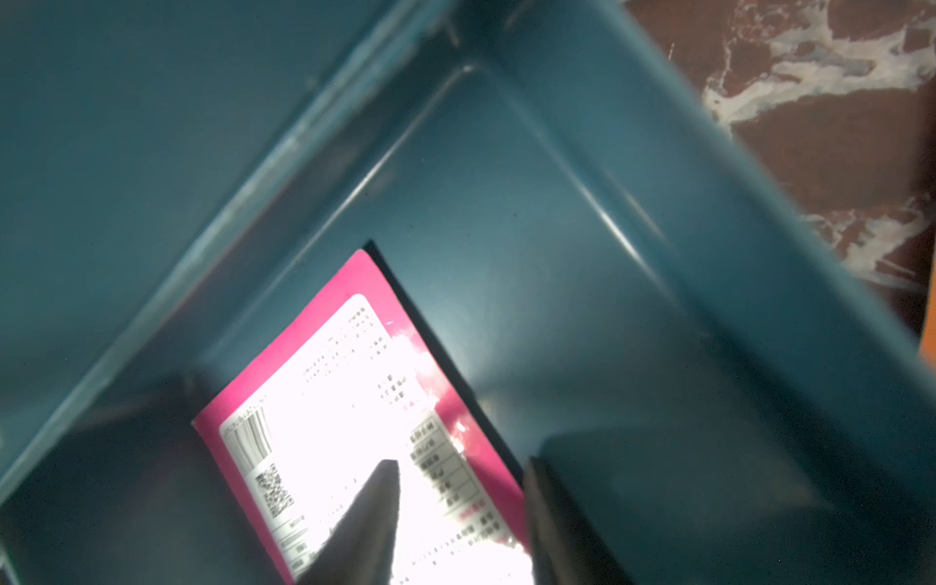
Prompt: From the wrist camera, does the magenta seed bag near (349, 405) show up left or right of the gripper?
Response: Left

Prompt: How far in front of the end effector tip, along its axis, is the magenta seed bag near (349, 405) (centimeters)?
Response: Approx. 2.0 cm

